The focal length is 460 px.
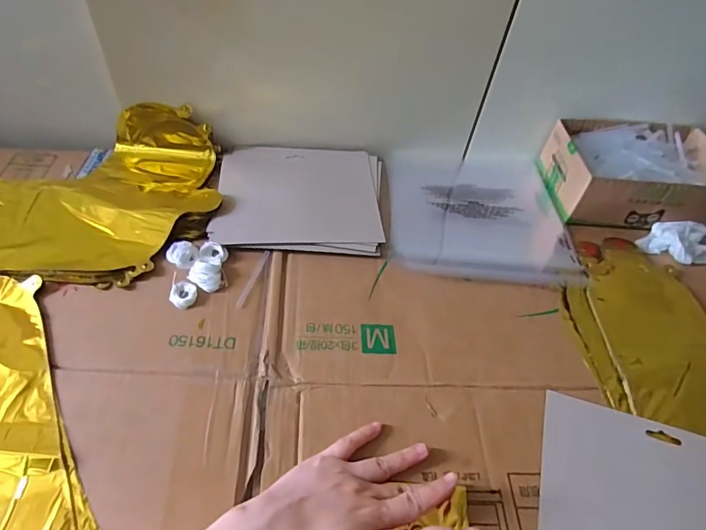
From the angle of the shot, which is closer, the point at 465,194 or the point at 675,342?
the point at 675,342

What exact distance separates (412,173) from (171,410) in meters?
0.471

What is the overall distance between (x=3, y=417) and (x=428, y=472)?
362 millimetres

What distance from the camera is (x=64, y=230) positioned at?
19.76 inches

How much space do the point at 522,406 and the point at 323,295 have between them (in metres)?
0.216

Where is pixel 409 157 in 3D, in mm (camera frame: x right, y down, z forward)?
(81, -155, 685)

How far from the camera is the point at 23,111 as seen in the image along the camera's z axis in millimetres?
1062

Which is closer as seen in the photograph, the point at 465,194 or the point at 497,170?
the point at 465,194

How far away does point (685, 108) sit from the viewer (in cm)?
63.2

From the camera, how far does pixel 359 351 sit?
451 mm

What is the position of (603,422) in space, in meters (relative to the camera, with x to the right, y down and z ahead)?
(0.221, 0.140, 0.427)

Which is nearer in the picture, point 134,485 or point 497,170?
point 134,485

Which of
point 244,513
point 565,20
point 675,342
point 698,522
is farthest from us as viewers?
point 565,20

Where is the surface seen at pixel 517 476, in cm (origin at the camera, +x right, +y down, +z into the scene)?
(13.5, 17.5, 39.1)

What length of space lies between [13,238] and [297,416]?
383mm

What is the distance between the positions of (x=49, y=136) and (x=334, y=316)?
1066 mm

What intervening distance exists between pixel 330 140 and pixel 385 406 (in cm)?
40.8

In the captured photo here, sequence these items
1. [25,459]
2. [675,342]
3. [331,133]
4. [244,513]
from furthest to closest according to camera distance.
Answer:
[331,133] → [675,342] → [25,459] → [244,513]

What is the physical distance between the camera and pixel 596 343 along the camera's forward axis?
1.578 ft

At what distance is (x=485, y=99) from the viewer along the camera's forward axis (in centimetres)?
62.0

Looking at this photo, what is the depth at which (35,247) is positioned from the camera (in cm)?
48.7

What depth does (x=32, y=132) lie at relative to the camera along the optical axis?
107.9cm

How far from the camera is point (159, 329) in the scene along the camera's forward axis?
1.446 feet
